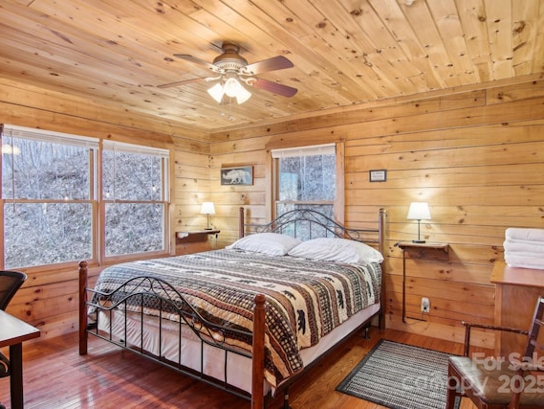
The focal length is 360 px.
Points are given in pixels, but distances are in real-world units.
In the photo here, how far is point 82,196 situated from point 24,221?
612mm

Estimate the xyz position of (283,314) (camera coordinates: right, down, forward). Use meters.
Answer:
(0.07, 0.66, 2.13)

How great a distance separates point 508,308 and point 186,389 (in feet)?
7.08

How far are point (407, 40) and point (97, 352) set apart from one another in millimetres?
3562

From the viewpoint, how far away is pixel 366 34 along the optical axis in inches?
94.0

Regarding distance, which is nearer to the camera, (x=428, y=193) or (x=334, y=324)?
(x=334, y=324)

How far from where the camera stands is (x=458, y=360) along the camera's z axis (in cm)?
196

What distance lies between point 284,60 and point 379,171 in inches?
86.8

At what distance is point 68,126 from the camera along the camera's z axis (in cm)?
369

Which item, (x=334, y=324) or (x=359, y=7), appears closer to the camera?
(x=359, y=7)

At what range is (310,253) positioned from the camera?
375 centimetres

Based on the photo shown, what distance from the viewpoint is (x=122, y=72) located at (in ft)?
9.97

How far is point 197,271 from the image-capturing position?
117 inches

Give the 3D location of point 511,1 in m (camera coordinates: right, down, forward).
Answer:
(1.33, -1.12, 2.00)

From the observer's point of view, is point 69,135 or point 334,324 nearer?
point 334,324

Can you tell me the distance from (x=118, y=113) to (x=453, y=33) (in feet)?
11.5

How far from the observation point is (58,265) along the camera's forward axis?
3.64 m

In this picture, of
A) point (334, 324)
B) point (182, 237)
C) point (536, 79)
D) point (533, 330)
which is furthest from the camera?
point (182, 237)

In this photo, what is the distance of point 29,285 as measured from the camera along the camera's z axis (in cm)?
339

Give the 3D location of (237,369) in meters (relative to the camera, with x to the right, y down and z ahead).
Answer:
(-0.21, 1.01, 2.19)

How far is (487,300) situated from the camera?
3402mm

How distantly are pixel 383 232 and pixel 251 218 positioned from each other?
6.22 ft

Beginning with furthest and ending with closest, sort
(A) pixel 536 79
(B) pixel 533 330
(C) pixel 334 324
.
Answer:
(A) pixel 536 79
(C) pixel 334 324
(B) pixel 533 330
